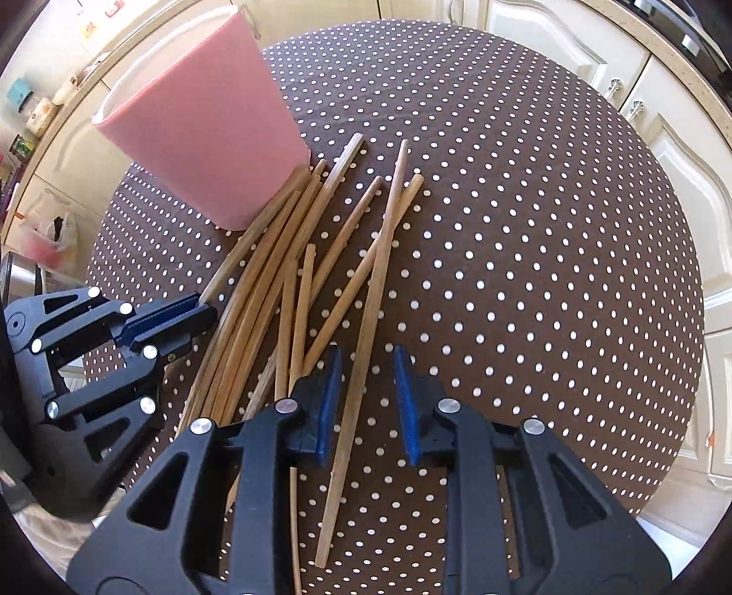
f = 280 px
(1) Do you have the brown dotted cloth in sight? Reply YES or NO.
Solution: YES
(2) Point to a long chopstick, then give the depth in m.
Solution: <380, 275>, 0.14 metres
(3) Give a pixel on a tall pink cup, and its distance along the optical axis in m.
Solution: <207, 124>, 0.10 metres
